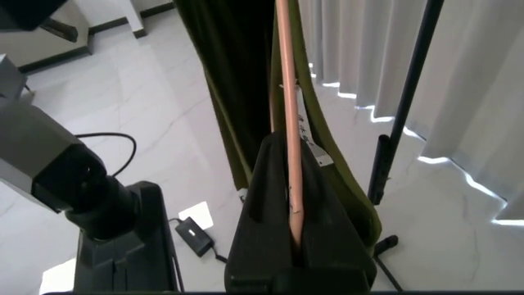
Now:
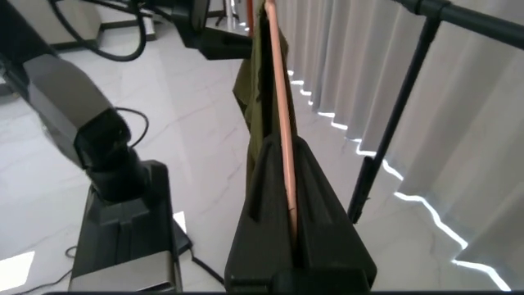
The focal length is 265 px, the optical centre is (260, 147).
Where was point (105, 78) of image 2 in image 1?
[103, 84]
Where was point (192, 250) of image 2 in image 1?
[215, 248]
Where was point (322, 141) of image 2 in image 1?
[333, 113]
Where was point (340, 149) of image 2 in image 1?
[352, 120]
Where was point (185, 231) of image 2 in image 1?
[205, 229]
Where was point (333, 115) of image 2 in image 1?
[338, 84]
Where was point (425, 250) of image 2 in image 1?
[457, 215]
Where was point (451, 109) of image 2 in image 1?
[473, 59]
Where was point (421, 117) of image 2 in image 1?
[438, 73]
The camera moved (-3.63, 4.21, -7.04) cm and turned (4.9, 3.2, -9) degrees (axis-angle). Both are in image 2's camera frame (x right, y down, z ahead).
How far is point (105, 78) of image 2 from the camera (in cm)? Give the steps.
Same point in image 1: (103, 84)
Lens distortion: small
Without the rotation = (103, 84) rotated by (-4.9, -3.2, 9) degrees = (96, 81)
Disparity in x = 96 - 105 = -9 px, too small to triangulate
Depth: about 252.7 cm
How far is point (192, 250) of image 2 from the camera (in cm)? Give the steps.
Same point in image 1: (215, 248)
Lens distortion: small
Without the rotation = (215, 248) rotated by (-4.9, -3.2, 9) degrees = (180, 266)
Disparity in y = 266 - 250 = 16 px
Pixels from centre = 266 - 147 = 119 px
Depth = (focal length * move down - pixels from centre * move ahead) / disparity = (265 * 4.21 - 119 * (-7.04)) / 16 = (1115.65 - (-837.76)) / 16 = 1953.41 / 16 = 122.1 cm
